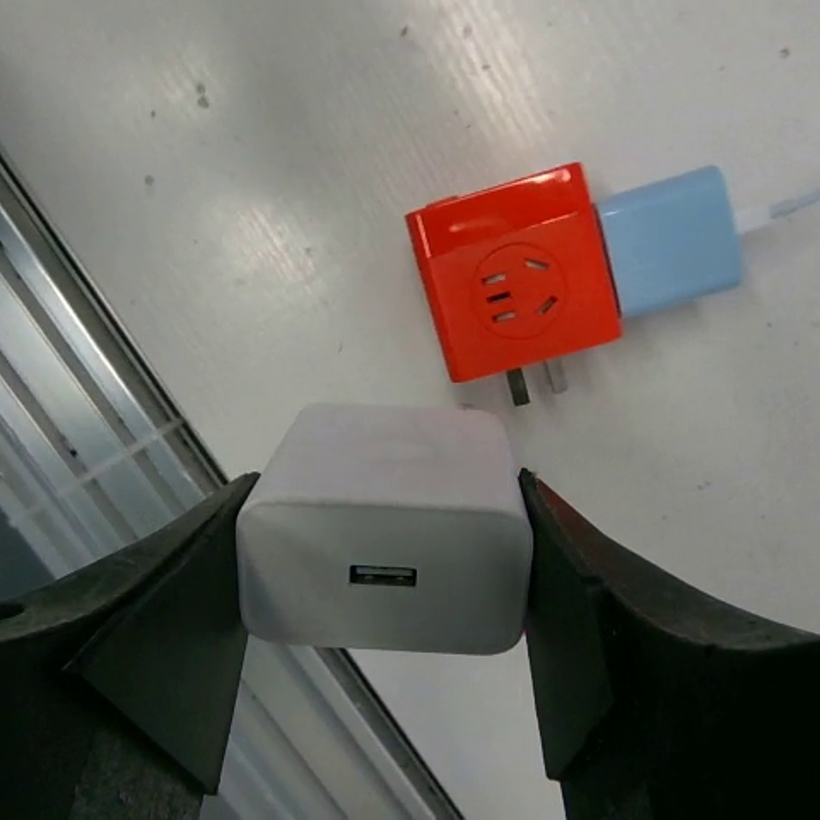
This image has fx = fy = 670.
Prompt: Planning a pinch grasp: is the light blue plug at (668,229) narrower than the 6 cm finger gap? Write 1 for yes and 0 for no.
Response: 1

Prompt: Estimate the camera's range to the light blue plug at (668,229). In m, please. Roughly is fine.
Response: About 0.22 m from the camera.

